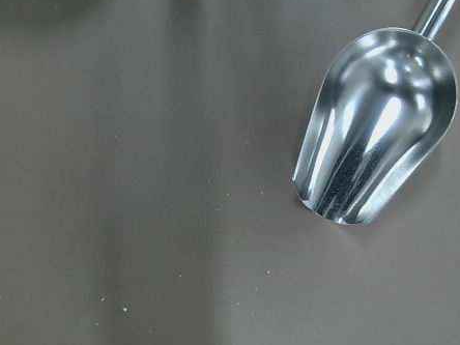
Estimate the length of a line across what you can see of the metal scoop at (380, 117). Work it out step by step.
True span ≈ 16.7 cm
Edge pixels: (340, 222), (422, 11)
Apparent span = √((422 − 340)² + (222 − 11)²) = 226 px
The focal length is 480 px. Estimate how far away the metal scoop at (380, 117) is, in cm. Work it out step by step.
Depth = focal length × true span / apparent span = 480 × 16.7 / 226 = 35.5 cm
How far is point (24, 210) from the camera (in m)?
0.39
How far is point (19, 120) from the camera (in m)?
0.39
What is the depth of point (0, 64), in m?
0.39
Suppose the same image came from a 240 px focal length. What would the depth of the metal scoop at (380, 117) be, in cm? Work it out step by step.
Depth = focal length × true span / apparent span = 240 × 16.7 / 226 = 17.7 cm
